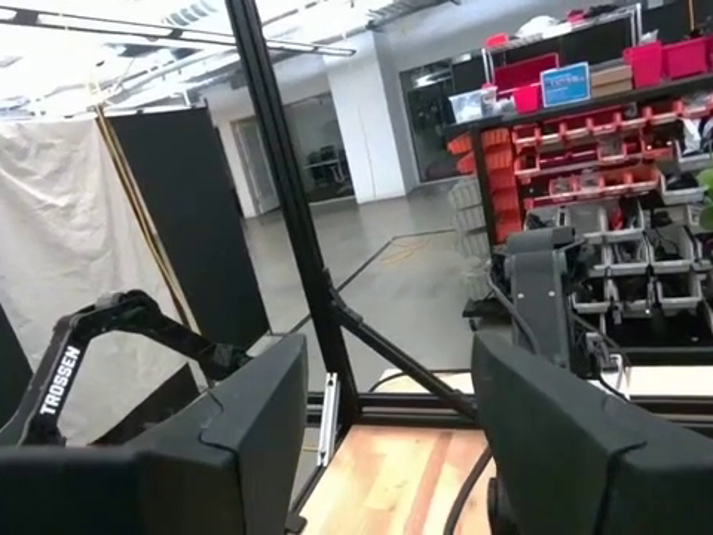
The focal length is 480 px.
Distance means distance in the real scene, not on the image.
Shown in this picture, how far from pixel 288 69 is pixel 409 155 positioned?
1.633m

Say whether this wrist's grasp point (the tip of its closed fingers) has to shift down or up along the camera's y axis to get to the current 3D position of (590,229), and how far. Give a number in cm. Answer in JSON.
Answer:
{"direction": "up", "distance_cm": 18.9}

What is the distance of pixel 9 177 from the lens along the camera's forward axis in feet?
6.192

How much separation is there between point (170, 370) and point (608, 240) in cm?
232.8

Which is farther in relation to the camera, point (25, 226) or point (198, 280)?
point (198, 280)

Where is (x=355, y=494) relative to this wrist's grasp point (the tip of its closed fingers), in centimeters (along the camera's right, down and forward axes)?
(-0.8, 31.7, 59.5)

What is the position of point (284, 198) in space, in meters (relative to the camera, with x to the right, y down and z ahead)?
(-0.112, -0.107, 0.740)

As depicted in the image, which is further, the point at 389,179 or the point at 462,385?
the point at 389,179

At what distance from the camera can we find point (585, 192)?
7.025 feet

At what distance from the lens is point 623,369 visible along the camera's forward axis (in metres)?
0.806

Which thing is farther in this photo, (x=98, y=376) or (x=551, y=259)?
(x=98, y=376)

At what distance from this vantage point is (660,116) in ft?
6.383

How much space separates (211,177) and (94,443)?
174.1cm

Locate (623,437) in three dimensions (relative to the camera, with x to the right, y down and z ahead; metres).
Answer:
(0.034, 0.022, 0.061)

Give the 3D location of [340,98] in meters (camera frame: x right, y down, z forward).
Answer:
(-0.176, -1.856, 5.274)

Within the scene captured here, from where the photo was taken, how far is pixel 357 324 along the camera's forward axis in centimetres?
79.8

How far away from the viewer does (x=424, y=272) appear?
406.2 cm

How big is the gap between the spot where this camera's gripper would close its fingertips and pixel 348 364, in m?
0.742

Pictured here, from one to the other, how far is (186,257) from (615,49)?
132.51 inches

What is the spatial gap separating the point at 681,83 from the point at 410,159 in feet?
11.819

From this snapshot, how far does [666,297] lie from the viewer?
2.115m

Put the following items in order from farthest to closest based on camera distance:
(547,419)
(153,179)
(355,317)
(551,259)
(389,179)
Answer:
1. (389,179)
2. (153,179)
3. (355,317)
4. (551,259)
5. (547,419)

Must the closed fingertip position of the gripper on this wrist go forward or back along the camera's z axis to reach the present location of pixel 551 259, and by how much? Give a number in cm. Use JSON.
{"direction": "forward", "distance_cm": 28.1}

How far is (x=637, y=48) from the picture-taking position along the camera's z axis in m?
1.879

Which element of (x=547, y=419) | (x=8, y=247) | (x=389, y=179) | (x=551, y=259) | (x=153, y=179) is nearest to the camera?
(x=547, y=419)

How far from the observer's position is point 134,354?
2.418m

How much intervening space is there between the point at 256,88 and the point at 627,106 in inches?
71.86
